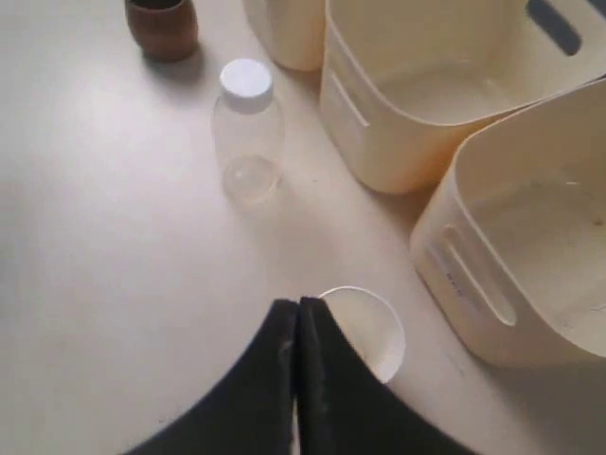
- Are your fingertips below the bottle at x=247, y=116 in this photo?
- Yes.
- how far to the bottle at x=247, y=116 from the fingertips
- Distance is 10.0 in.
